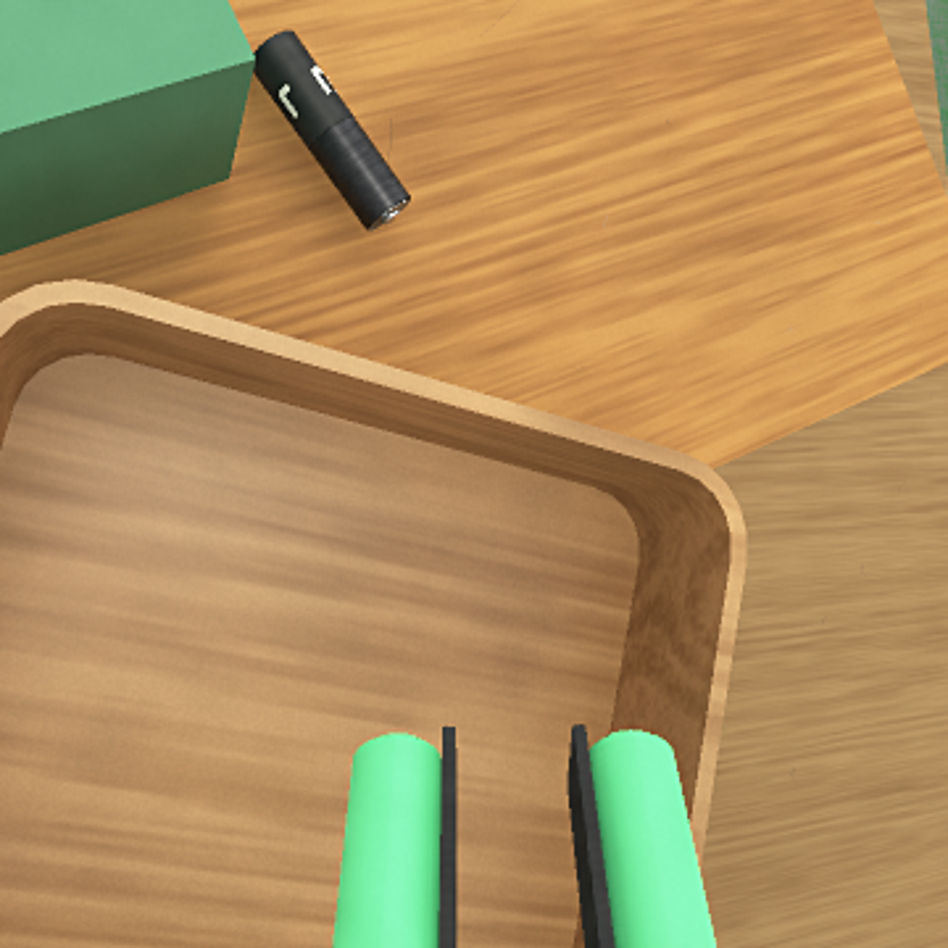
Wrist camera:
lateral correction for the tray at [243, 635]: Left
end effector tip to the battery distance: 16.4 cm
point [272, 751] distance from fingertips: 10.5 cm
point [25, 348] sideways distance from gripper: 9.6 cm left
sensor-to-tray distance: 22.6 cm
